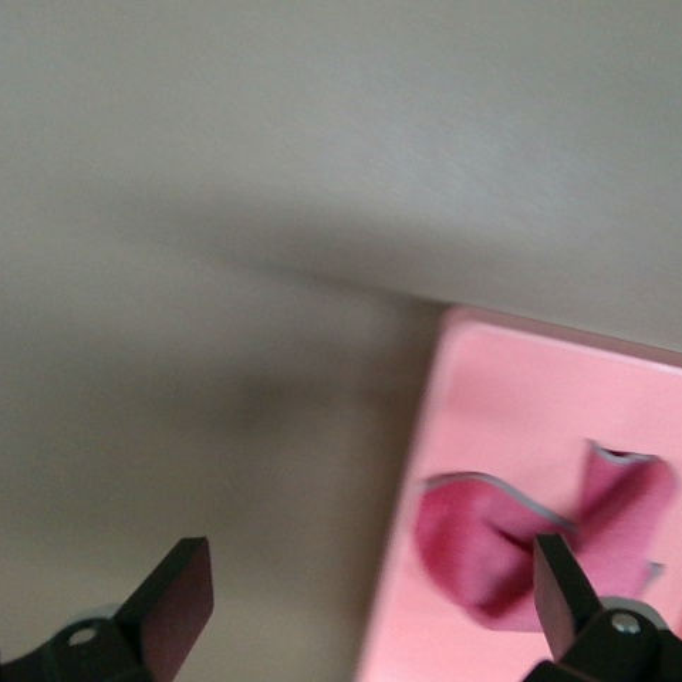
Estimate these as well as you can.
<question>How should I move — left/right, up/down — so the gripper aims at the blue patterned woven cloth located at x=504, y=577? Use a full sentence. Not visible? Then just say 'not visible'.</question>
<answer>not visible</answer>
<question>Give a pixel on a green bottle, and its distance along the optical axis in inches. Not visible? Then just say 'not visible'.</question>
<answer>not visible</answer>
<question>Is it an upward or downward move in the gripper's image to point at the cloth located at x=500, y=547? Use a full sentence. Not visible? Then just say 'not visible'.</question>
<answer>To aim directly at the cloth located at x=500, y=547, the end effector must shift, in its own camera frame, down.</answer>
